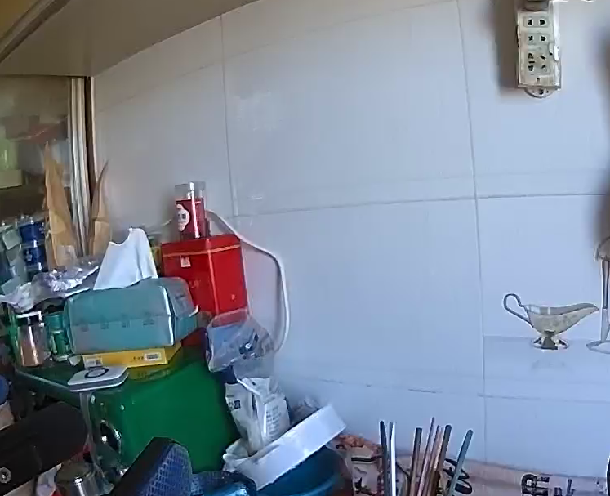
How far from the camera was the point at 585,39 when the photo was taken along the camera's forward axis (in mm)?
548

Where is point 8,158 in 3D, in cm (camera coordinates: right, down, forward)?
(-69.2, -21.9, 101.0)

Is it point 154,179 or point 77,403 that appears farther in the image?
point 154,179

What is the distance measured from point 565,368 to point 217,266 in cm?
57.9

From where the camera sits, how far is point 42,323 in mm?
876

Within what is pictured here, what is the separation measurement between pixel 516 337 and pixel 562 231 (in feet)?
0.544

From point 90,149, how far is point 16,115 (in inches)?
8.35

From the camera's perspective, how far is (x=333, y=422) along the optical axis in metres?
0.734

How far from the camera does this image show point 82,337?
794 millimetres

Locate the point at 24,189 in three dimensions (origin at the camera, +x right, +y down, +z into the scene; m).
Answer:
(-0.668, -0.153, 1.055)

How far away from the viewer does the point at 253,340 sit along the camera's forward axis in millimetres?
811

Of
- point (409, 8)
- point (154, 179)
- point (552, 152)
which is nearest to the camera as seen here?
point (552, 152)

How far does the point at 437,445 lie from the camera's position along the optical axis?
1.859 feet

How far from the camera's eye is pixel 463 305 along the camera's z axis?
69.7 centimetres

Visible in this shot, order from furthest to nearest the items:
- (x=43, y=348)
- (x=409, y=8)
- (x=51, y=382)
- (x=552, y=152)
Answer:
(x=43, y=348) > (x=51, y=382) > (x=409, y=8) > (x=552, y=152)

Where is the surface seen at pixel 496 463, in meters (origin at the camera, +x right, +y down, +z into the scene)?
(0.293, 0.336, 0.693)

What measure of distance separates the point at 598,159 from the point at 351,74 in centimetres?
38.4

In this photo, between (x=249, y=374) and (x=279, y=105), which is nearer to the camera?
(x=249, y=374)

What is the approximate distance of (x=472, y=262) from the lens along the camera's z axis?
2.235 feet

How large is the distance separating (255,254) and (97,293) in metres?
0.286

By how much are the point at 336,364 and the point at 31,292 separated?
62.4 centimetres

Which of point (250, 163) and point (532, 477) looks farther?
point (250, 163)

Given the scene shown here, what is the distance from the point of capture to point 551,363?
2.073 feet
